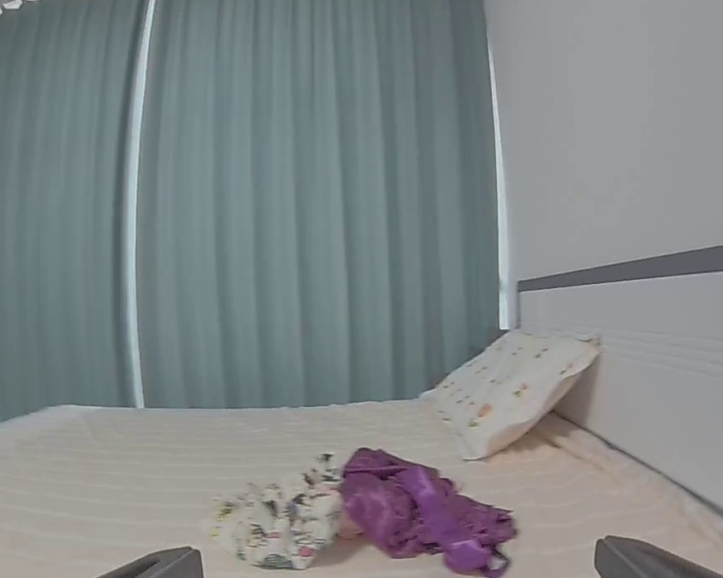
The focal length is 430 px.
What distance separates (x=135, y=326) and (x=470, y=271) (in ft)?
5.400

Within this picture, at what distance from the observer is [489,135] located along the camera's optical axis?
6.515 ft

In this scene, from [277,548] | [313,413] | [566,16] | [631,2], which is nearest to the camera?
[277,548]

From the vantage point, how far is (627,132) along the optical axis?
2.861 ft

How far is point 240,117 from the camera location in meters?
2.026

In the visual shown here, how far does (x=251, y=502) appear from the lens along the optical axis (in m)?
0.703

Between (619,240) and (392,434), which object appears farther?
(392,434)

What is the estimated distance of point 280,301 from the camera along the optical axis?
1986 millimetres

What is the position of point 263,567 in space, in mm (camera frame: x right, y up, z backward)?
(-150, -402, -545)

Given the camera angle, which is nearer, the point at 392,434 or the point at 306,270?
the point at 392,434

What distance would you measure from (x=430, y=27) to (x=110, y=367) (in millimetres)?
2334

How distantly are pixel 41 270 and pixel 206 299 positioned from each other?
99.4 cm

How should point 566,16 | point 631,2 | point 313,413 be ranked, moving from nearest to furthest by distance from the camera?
point 631,2 < point 566,16 < point 313,413

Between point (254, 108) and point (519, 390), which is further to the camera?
point (254, 108)

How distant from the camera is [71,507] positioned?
0.714m

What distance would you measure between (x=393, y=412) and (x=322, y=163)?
1190mm

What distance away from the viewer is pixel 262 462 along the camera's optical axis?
3.348 ft

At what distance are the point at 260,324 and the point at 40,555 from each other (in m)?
1.478

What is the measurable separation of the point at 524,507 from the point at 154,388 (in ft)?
6.103

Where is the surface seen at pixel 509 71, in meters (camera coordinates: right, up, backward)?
(0.622, 0.950, -1.717)

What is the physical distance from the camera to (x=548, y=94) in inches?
52.22

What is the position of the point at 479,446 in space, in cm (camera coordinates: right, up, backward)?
(28.0, -37.3, -95.9)

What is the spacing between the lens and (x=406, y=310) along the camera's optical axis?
197.5cm
